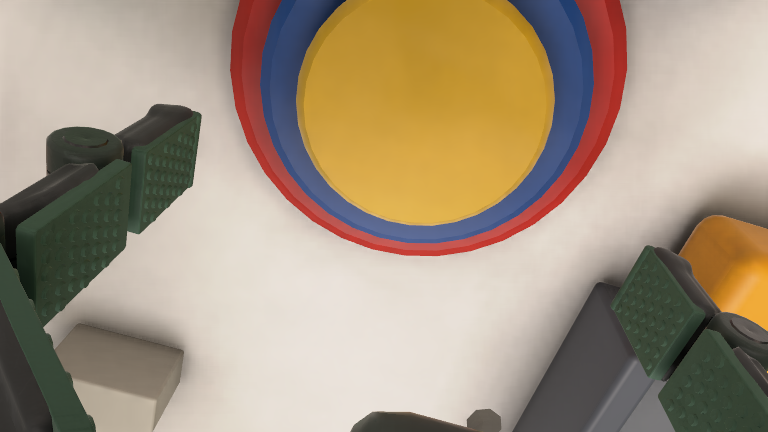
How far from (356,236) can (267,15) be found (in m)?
0.088

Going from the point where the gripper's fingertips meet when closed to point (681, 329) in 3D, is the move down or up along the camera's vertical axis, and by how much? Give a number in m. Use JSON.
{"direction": "down", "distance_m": 0.030}

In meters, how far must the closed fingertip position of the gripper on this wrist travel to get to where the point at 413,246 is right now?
0.053

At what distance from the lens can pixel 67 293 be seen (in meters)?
0.115

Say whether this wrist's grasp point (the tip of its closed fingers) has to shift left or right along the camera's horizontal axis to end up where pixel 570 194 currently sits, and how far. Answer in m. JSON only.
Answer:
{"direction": "right", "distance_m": 0.065}

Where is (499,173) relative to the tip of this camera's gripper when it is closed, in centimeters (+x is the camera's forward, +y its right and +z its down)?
(0.5, 2.6, -1.3)

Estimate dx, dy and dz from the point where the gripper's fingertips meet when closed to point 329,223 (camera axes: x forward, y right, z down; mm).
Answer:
(49, -32, 4)

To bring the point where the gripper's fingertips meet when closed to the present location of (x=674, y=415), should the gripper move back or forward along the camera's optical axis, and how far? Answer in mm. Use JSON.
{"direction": "back", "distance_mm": 35}

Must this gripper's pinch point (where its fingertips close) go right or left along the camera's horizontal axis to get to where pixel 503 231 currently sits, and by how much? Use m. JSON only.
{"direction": "right", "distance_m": 0.036}

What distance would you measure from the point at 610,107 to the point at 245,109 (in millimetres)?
129

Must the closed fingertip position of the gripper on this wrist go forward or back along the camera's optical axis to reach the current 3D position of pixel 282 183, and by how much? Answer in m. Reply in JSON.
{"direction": "forward", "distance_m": 0.043}

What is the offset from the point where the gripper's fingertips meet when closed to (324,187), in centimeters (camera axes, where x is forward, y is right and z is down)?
(2.5, -3.1, -0.9)

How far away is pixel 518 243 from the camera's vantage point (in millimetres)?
238

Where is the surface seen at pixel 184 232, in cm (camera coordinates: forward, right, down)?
(24.7, -8.8, 0.7)

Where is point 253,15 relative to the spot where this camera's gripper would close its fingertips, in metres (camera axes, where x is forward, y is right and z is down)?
(0.015, -0.054, -0.067)

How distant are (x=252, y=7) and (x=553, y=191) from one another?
0.125m

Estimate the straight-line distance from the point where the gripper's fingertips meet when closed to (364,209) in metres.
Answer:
0.023

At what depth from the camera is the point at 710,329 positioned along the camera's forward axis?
140mm

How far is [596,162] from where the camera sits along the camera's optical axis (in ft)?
0.718

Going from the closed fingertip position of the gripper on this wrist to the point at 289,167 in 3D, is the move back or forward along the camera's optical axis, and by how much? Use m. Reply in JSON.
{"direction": "forward", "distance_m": 0.025}
